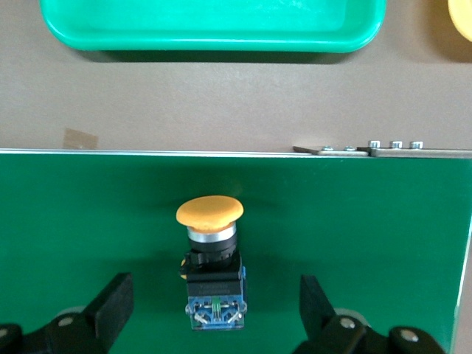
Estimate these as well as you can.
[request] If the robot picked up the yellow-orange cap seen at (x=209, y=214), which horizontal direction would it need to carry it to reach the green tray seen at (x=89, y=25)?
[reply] left
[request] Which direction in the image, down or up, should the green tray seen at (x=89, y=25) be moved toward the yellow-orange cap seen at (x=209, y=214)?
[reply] down
